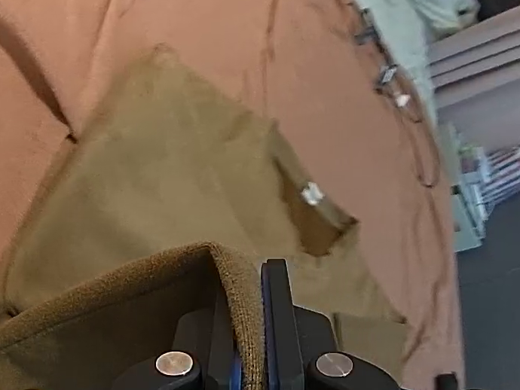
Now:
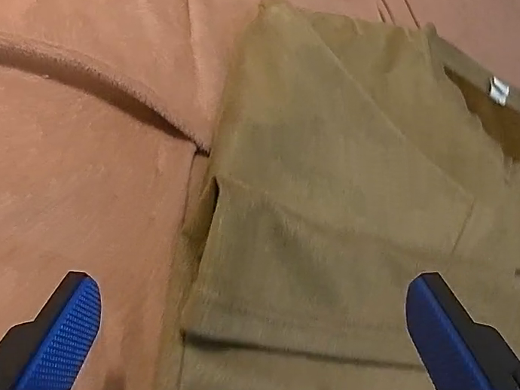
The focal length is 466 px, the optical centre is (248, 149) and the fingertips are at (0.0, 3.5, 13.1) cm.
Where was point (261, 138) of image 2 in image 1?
[119, 145]
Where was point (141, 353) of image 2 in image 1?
out of view
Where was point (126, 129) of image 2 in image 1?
[22, 94]
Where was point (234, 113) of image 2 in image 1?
[106, 118]
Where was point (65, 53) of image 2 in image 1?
[6, 13]
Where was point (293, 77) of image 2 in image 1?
[158, 111]
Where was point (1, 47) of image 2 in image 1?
out of view
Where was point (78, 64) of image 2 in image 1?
[13, 27]
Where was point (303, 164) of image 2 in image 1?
[141, 178]
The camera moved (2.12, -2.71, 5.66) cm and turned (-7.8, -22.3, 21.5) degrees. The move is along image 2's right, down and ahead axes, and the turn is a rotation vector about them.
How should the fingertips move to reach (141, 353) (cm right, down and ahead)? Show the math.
In image 1: out of view, so can't triangulate
Depth ≈ 17.8 cm
Right of the camera ≈ -4.5 cm
Down from the camera ≈ 8.5 cm
From the fingertips = (right, down, depth) - fingertips = (-4.5, 8.5, 17.8) - (0.0, 3.5, 13.1) = (-4.5, 5.0, 4.7) cm
Between the fingers? no
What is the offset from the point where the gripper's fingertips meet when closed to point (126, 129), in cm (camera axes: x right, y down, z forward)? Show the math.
In image 1: (22, 94)
Lens distortion: too large to triangulate
Depth ≈ 22.4 cm
Right of the camera = (x - centre x) * depth / focal length = (126 - 248) * 22.4 / 466 = -5.9 cm
Down from the camera = (y - centre y) * depth / focal length = (129 - 149) * 22.4 / 466 = -1.0 cm
From the fingertips = (right, down, depth) - fingertips = (-5.9, -1.0, 22.4) - (0.0, 3.5, 13.1) = (-5.9, -4.5, 9.3) cm
Between the fingers? no
